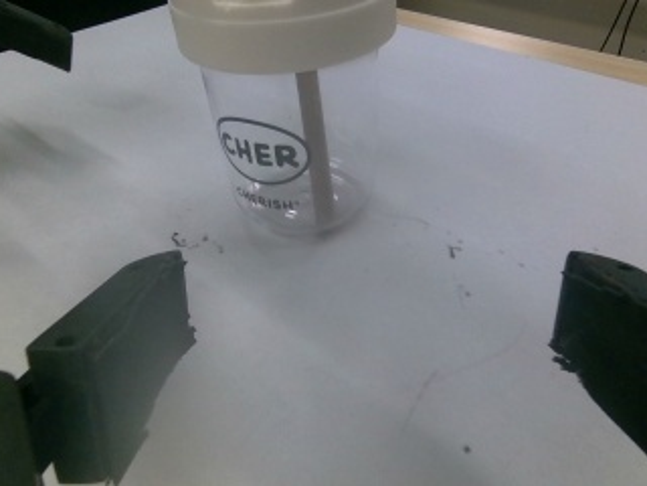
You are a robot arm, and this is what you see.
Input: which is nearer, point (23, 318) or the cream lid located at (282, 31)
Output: the cream lid located at (282, 31)
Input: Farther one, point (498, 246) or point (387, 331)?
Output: point (498, 246)
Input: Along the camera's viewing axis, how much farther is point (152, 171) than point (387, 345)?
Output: 95 millimeters
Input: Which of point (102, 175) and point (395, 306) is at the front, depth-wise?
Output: point (395, 306)
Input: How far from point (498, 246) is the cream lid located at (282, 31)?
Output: 133 millimeters
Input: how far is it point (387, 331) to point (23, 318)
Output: 155 millimeters
